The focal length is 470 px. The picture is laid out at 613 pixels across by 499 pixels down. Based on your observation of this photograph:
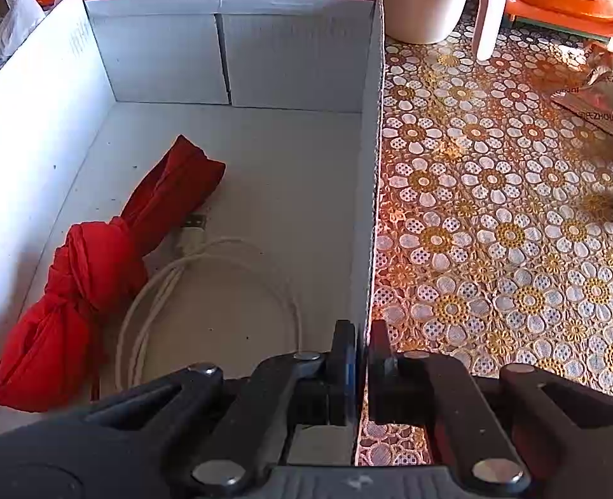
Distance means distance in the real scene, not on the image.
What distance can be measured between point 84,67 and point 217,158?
0.120 metres

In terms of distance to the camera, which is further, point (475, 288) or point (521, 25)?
point (521, 25)

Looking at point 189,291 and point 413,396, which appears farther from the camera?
point 189,291

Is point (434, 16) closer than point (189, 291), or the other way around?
point (189, 291)

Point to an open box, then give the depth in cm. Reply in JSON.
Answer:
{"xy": [44, 99], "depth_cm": 25.7}

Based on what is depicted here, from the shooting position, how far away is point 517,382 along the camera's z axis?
0.246ft

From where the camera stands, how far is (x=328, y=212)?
0.941 ft

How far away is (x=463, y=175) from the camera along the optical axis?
0.306m

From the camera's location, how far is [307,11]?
0.263m

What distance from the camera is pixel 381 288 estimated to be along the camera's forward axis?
0.265 meters

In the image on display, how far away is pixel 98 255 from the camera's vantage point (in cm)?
23.5

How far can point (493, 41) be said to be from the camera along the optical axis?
0.343m

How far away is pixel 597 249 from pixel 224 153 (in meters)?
0.258

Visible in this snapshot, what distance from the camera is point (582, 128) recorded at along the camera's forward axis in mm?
331

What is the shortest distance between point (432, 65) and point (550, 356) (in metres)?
0.259

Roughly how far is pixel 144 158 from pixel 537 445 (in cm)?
30.8

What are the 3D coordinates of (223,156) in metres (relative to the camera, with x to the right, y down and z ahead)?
(-0.057, -0.062, 0.314)

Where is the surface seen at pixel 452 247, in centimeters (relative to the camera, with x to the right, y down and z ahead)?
(8.7, 0.0, 27.7)
